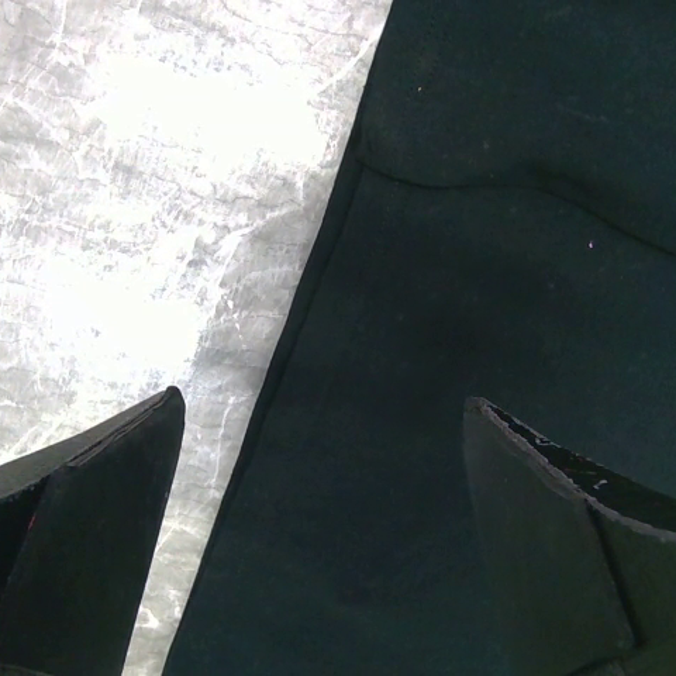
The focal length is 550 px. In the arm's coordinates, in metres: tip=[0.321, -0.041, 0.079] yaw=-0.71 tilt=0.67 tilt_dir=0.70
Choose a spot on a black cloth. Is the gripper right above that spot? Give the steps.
Black cloth: pixel (528, 282)
Going straight down, the gripper lands at: (308, 348)
Offset right in the image ≈ 0.086 m
Offset up in the image ≈ 0.026 m
Image right, in the arm's axes = (cos(yaw), sin(yaw)) = (cos(-0.71), sin(-0.71)) = (0.758, -0.652)
Image up, in the arm's axes = (-sin(yaw), cos(yaw)) = (0.652, 0.758)
Move = offset right * image right + offset up * image up = 0.086 * (0.758, -0.652) + 0.026 * (0.652, 0.758) = (0.082, -0.036) m
Goal = tip + move = (0.321, -0.041) + (0.082, -0.036) = (0.403, -0.077) m
Length of the move = sqrt(0.082^2 + (-0.036)^2) = 0.090 m
Lined up (within 0.02 m)? 0.090 >= 0.02, so no
